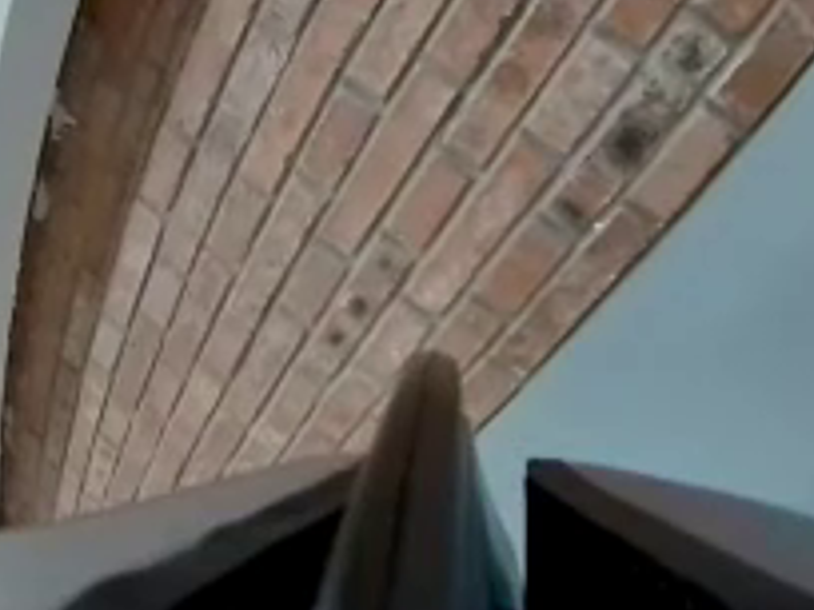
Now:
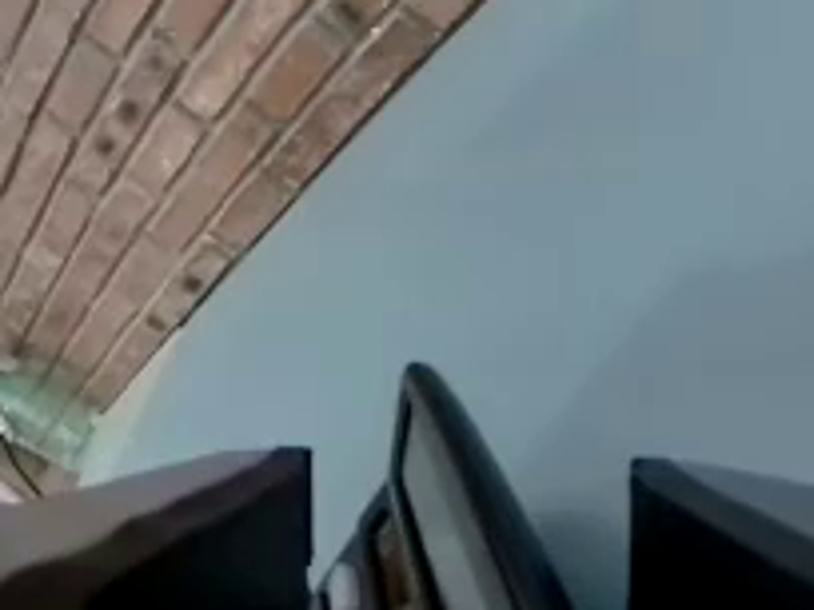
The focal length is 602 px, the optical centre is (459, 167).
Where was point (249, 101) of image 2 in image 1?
[475, 296]
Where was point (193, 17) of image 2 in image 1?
[420, 221]
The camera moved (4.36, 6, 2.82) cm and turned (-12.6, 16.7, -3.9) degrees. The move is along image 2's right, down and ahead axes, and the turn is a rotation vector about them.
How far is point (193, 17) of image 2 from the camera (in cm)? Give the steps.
Same point in image 1: (420, 221)
Lens distortion: too large to triangulate
Depth by eye ≈ 55.1 cm
